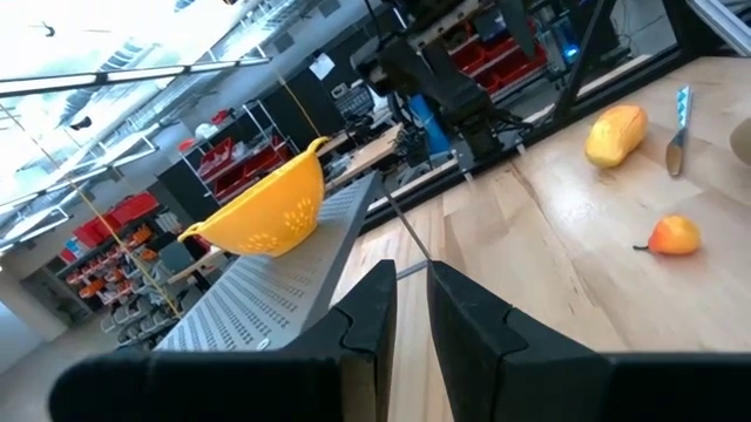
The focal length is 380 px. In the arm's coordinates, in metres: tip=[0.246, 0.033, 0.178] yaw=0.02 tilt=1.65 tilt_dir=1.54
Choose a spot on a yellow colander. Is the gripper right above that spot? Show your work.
Yellow colander: pixel (262, 224)
Where the gripper would land: below the image
Offset right in the image: about -0.132 m
Offset up in the image: about 0.246 m
Image right, in the arm's axes = (cos(yaw), sin(yaw)) = (cos(0.02), sin(0.02)) = (1.000, 0.020)
Image up, in the arm's axes = (-sin(yaw), cos(yaw)) = (-0.020, 1.000)
Move = offset right * image right + offset up * image up = -0.132 * (1.000, 0.020) + 0.246 * (-0.020, 1.000) = (-0.137, 0.243) m
Target = tip + move = (0.246, 0.033) + (-0.137, 0.243) = (0.109, 0.276) m
Length of the move = sqrt((-0.137)^2 + 0.243^2) = 0.279 m
Lined up (within 0.02 m)? 0.279 >= 0.02, so no
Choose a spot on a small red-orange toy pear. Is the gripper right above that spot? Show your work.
Small red-orange toy pear: pixel (676, 236)
Where the gripper would land: below the image
Offset right in the image: about 0.170 m
Offset up in the image: about 0.184 m
Image right, in the arm's axes = (cos(yaw), sin(yaw)) = (cos(0.02), sin(0.02)) = (1.000, 0.020)
Image up, in the arm's axes = (-sin(yaw), cos(yaw)) = (-0.020, 1.000)
Move = offset right * image right + offset up * image up = 0.170 * (1.000, 0.020) + 0.184 * (-0.020, 1.000) = (0.166, 0.187) m
Target = tip + move = (0.246, 0.033) + (0.166, 0.187) = (0.412, 0.220) m
Length of the move = sqrt(0.166^2 + 0.187^2) = 0.250 m
Lined up (within 0.02 m)? 0.250 >= 0.02, so no
